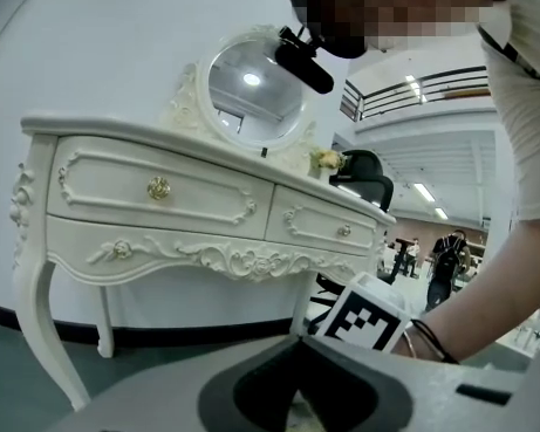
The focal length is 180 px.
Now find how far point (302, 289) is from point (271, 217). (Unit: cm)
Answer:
66.9 cm.
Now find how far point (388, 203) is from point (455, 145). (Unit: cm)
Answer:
299.8 cm.
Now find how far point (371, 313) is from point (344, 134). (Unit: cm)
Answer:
351.7 cm.
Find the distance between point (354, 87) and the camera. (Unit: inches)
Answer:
121.5 in.
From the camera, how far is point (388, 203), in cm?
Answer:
76.5 cm.
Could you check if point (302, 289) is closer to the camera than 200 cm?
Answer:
Yes.
